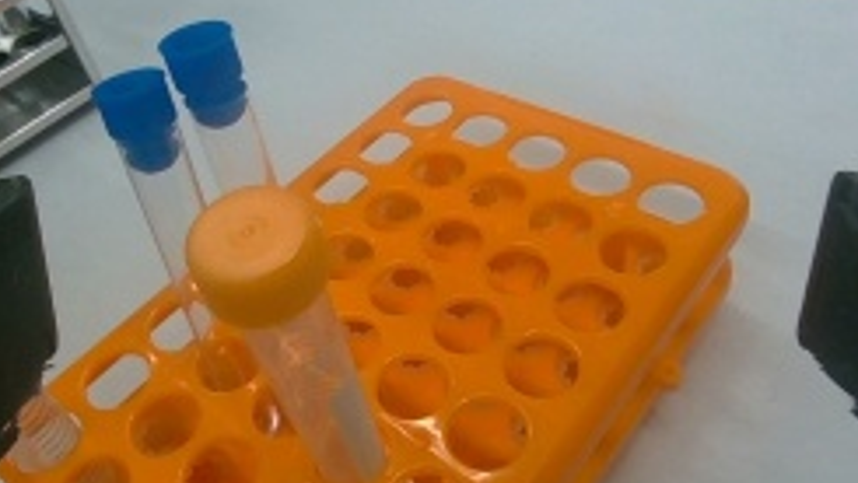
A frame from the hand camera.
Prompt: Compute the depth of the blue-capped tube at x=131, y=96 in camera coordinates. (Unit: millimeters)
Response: The depth is 160 mm.

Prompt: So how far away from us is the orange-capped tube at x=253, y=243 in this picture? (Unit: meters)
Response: Approximately 0.113 m.

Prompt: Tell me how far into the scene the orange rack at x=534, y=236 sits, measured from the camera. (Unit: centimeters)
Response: The depth is 21.5 cm.

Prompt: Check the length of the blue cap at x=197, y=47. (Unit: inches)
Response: 0.9 in or so.

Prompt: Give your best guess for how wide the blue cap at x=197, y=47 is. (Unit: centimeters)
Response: Around 1.5 cm, I'd say.

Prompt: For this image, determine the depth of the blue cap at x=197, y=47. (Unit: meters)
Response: 0.159 m.

